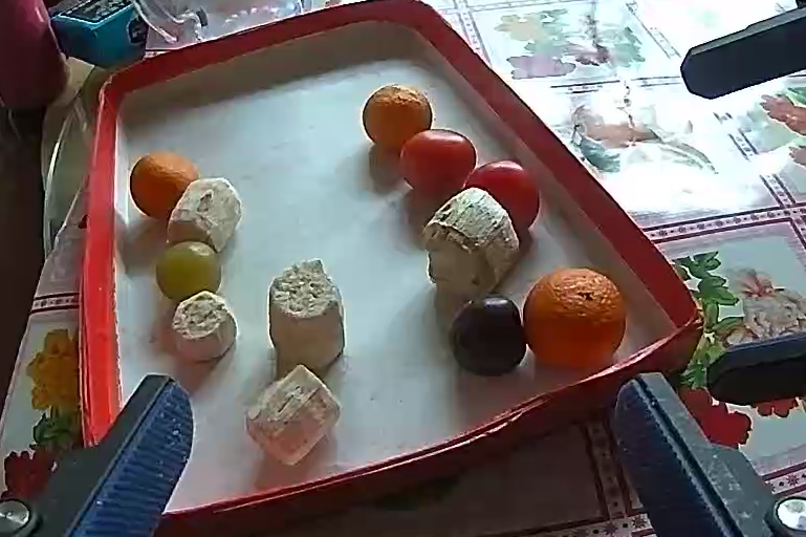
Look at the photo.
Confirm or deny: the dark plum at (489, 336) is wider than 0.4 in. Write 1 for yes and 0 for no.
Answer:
1
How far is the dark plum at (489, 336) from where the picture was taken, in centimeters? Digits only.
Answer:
21
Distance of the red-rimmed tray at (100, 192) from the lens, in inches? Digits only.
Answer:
11
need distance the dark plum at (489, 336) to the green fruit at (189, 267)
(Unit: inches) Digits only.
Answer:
5
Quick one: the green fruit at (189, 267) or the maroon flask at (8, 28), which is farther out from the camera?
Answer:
maroon flask
